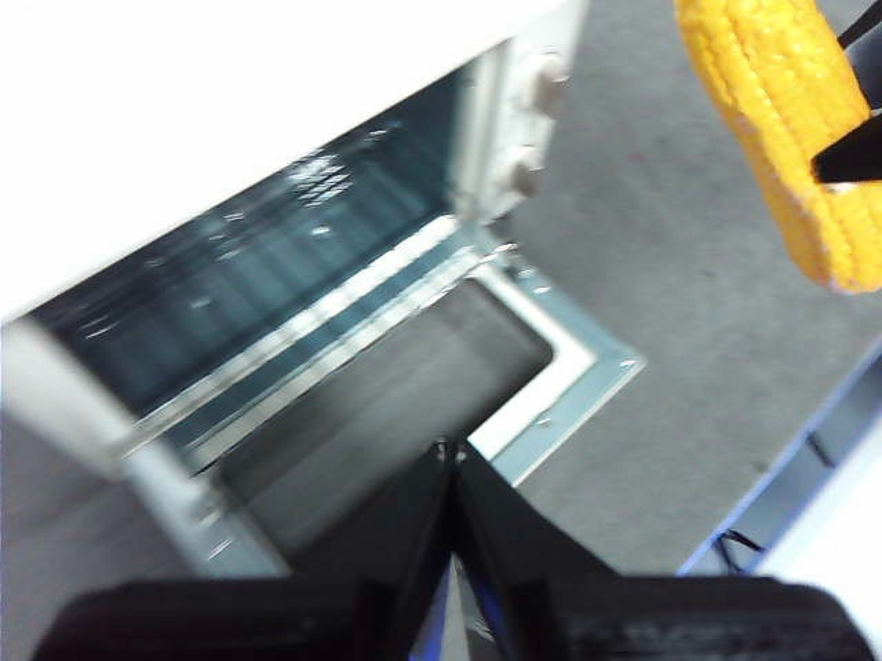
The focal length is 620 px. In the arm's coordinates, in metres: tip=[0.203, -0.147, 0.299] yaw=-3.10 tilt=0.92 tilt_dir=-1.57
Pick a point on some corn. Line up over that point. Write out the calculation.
Corn: pixel (773, 68)
Spot straight below the gripper: (426, 643)
Offset right in the image ≈ 0.101 m
Offset up in the image ≈ 0.136 m
Image right, in the arm's axes = (cos(yaw), sin(yaw)) = (cos(-3.10), sin(-3.10)) = (-0.999, -0.042)
Image up, in the arm's axes = (-sin(yaw), cos(yaw)) = (0.042, -0.999)
Move = offset right · image right + offset up · image up = 0.101 · (-0.999, -0.042) + 0.136 · (0.042, -0.999) = (-0.095, -0.140) m
New position = tip + move = (0.203, -0.147) + (-0.095, -0.140) = (0.108, -0.287) m
Distance to move = √((-0.095)² + (-0.140)²) = 0.169 m
Lined up before moving (within 0.02 m)? 0.169 ≥ 0.02, so no
